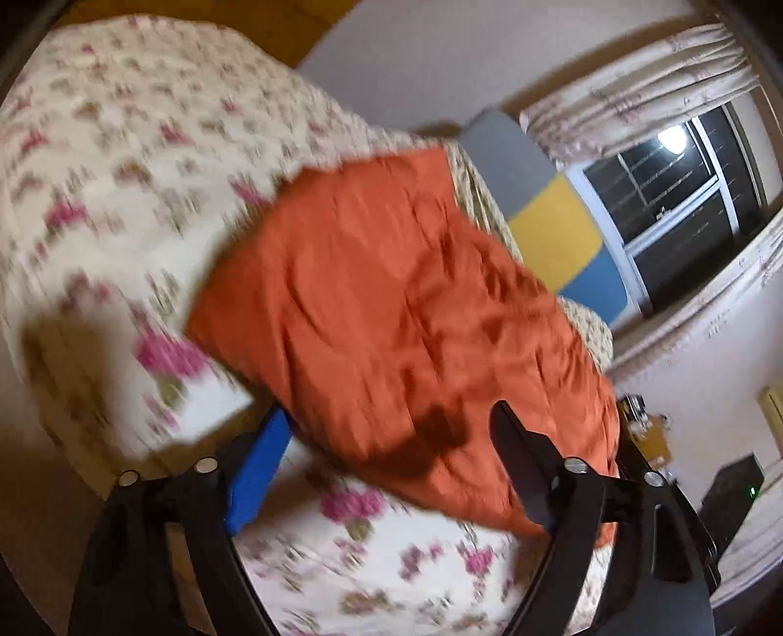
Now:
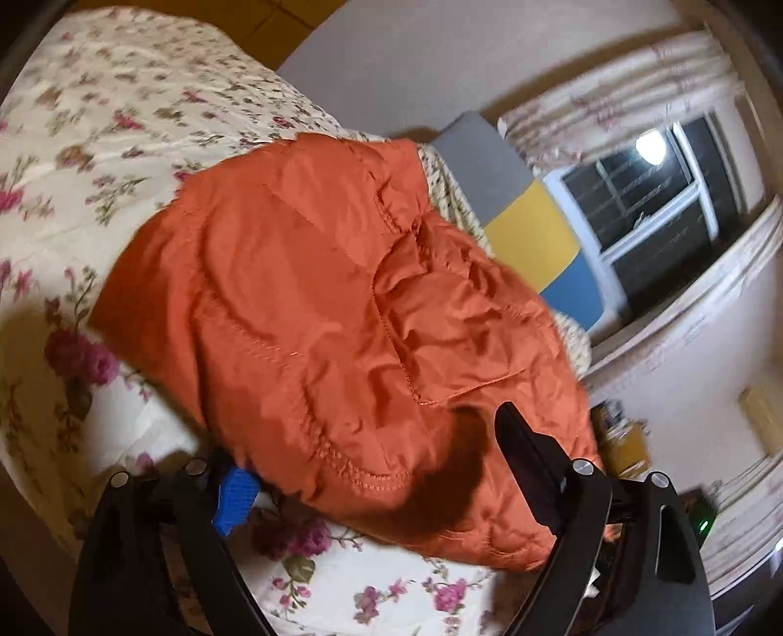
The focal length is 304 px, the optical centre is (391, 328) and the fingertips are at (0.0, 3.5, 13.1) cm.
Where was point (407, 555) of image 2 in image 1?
[444, 519]
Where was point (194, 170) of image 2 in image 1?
[248, 184]
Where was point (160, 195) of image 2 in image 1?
[224, 209]
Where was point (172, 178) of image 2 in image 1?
[231, 192]
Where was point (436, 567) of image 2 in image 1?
[467, 532]
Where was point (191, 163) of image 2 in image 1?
[243, 176]
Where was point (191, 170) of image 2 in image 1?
[245, 184]
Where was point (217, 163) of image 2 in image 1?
[267, 177]
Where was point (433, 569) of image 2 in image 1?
[465, 534]
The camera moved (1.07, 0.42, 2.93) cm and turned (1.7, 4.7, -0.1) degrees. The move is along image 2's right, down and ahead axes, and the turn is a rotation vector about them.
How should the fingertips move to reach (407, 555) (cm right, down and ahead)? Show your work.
Same point in image 1: (444, 519)
Lens distortion: too large to triangulate
Depth ≈ 11.7 cm
Right of the camera ≈ 0.8 cm
Down from the camera ≈ 11.0 cm
From the fingertips = (right, down, depth) - fingertips = (0.8, 11.0, 11.7) - (0.0, 3.5, 13.1) = (0.8, 7.5, -1.4) cm
Is that point where the fingertips would close? no
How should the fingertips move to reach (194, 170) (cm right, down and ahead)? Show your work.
Same point in image 1: (248, 184)
Lens distortion: too large to triangulate
Depth ≈ 14.6 cm
Right of the camera ≈ -12.8 cm
Down from the camera ≈ -10.3 cm
From the fingertips = (right, down, depth) - fingertips = (-12.8, -10.3, 14.6) - (0.0, 3.5, 13.1) = (-12.8, -13.8, 1.5) cm
Is that point where the fingertips would close? no
